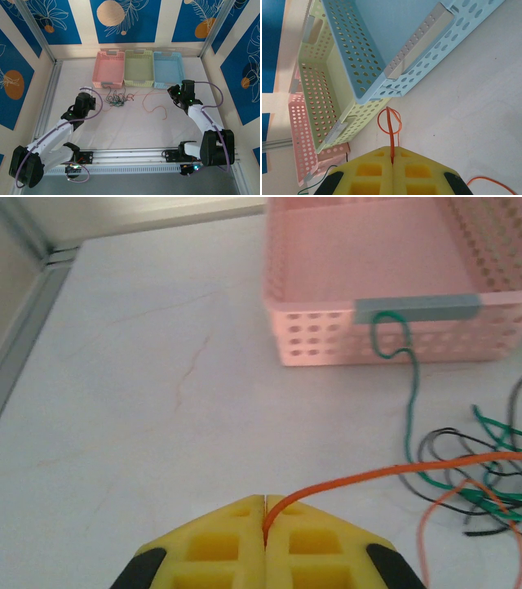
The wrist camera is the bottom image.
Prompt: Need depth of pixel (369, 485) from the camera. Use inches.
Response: 9.1 in

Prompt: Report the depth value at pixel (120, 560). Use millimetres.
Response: 227 mm

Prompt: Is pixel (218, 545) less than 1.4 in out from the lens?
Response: no

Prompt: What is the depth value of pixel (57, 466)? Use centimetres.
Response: 27.4 cm

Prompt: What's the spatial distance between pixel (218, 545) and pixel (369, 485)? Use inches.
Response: 7.3 in

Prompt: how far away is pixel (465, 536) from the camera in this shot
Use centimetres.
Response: 20.6 cm

